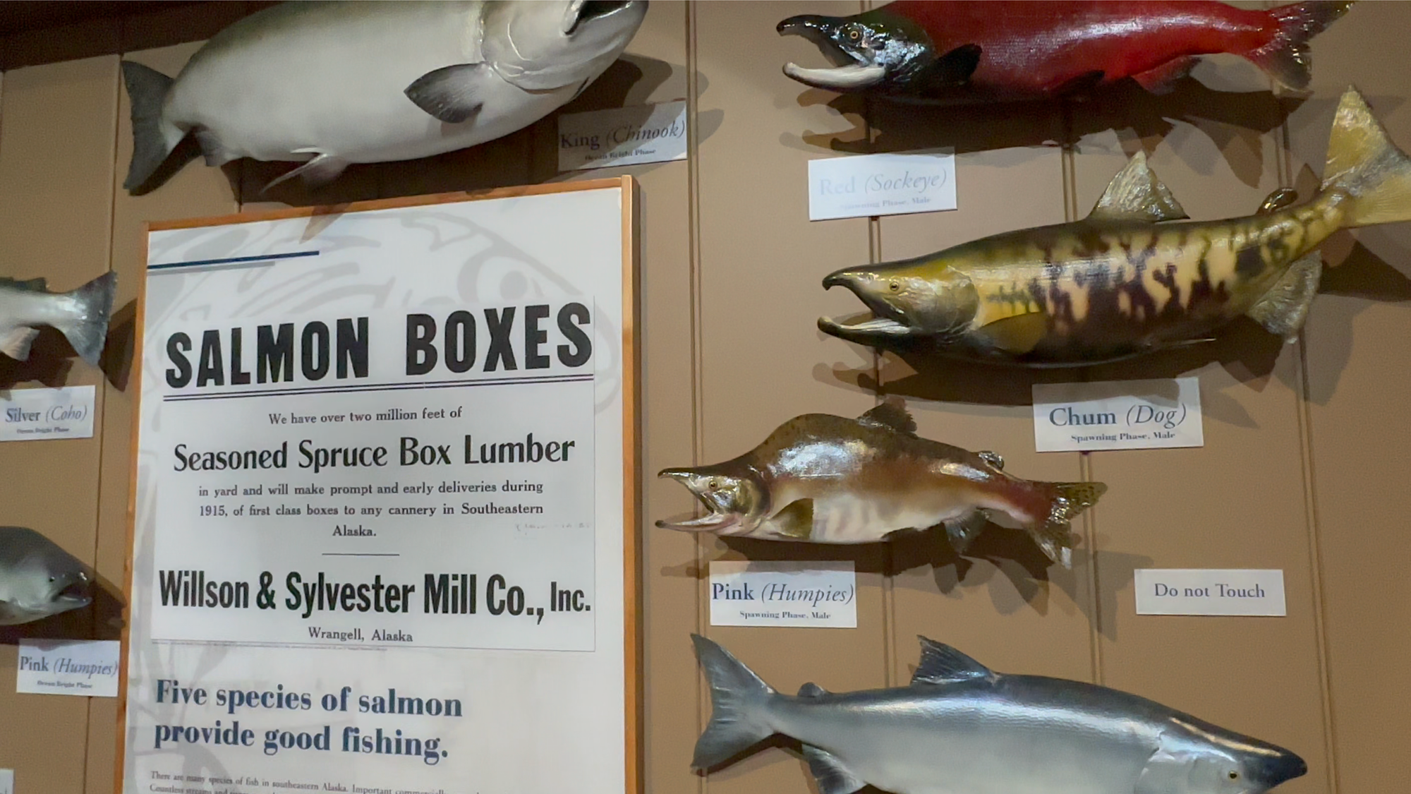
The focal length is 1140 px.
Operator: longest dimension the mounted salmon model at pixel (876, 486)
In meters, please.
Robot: 0.531
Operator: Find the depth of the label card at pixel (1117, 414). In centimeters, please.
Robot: 143.2
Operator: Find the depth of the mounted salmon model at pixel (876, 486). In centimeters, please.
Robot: 137.6
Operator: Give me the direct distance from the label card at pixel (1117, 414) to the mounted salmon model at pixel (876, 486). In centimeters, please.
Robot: 32.7
